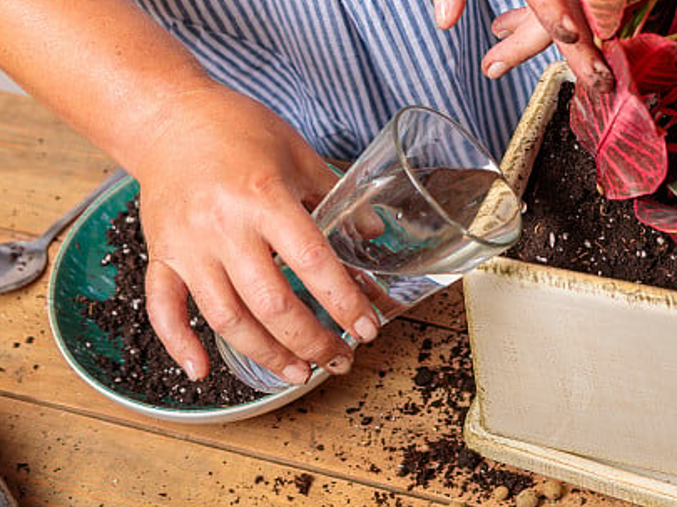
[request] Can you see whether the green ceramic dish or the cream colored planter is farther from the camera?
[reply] The green ceramic dish.
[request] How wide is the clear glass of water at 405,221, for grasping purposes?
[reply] 7.0 cm.
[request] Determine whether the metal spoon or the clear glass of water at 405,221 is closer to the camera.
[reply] The clear glass of water.
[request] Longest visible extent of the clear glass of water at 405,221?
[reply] 15.0 cm.
